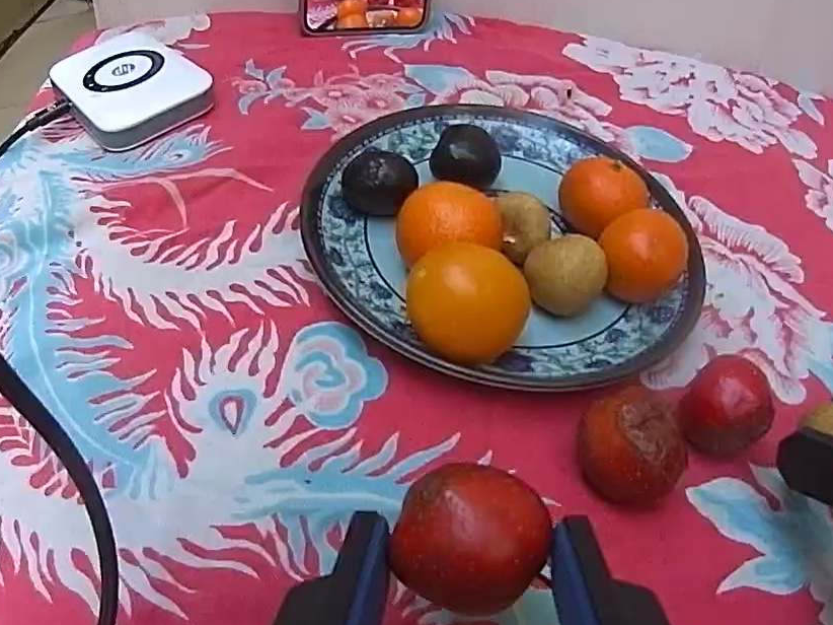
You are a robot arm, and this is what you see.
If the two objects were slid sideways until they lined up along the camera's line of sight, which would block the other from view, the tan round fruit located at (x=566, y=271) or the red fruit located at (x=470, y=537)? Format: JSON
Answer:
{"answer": "the red fruit"}
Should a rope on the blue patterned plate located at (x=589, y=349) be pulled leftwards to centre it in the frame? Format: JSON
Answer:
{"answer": "yes"}
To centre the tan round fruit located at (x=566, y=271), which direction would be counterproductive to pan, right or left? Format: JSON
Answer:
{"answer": "left"}
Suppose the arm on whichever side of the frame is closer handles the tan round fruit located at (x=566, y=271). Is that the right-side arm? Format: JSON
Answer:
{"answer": "yes"}
